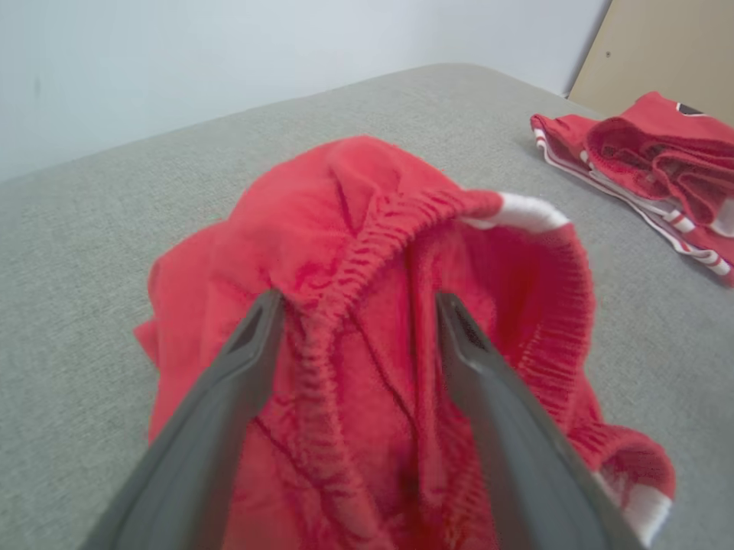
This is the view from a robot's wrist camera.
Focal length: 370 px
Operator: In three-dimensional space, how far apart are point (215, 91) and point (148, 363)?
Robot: approx. 443 mm
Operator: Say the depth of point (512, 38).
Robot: approx. 854 mm
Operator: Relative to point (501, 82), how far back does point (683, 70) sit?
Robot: approx. 440 mm
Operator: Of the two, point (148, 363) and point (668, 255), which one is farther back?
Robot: point (668, 255)
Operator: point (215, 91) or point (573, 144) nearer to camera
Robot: point (573, 144)
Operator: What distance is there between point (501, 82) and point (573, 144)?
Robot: approx. 250 mm
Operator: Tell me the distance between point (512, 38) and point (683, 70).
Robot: approx. 445 mm
